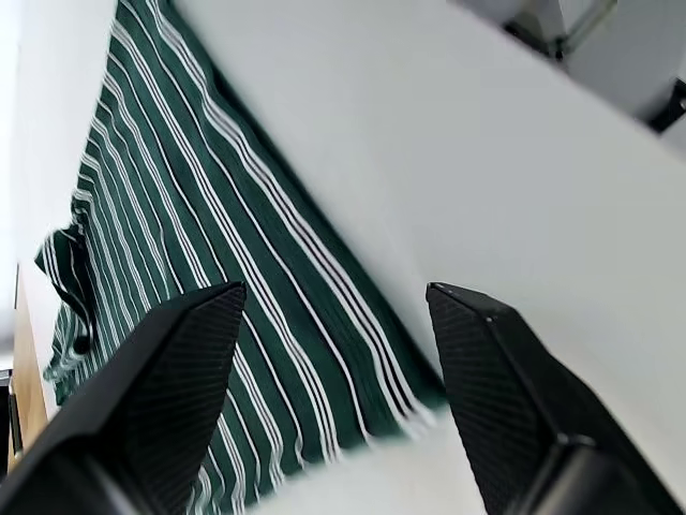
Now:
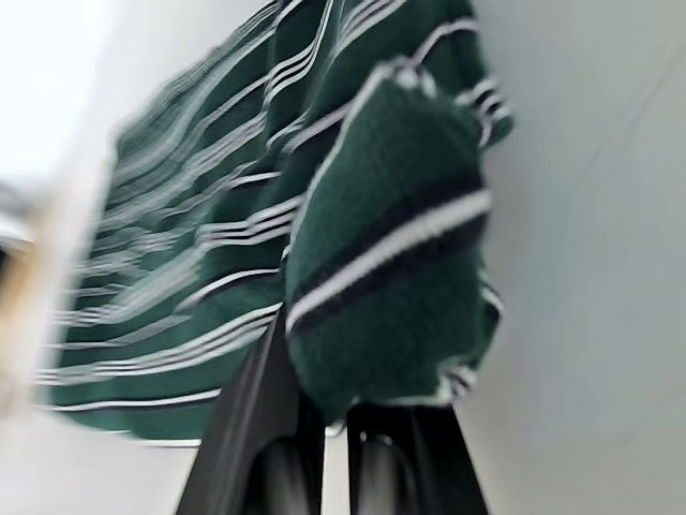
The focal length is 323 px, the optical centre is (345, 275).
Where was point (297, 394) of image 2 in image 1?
on the gripper
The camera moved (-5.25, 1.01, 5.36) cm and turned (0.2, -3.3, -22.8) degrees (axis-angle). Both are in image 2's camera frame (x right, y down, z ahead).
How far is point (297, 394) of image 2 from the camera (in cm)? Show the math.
In image 1: it moves with the camera, so can't triangulate
Depth ≈ 5.7 cm
